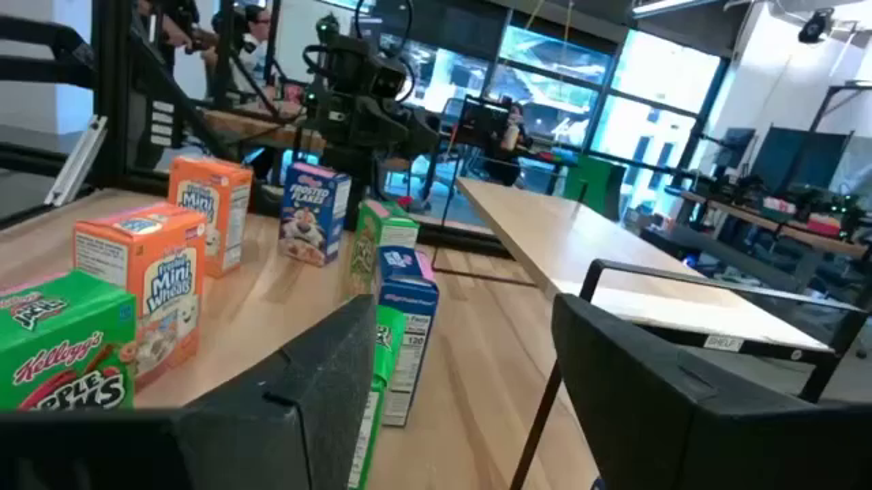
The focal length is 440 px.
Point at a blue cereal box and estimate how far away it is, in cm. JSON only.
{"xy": [316, 185], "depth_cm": 55.9}
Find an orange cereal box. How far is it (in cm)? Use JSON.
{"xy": [210, 183], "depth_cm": 46.7}
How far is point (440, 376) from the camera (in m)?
0.421
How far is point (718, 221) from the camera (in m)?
3.805
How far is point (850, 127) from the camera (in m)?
3.442
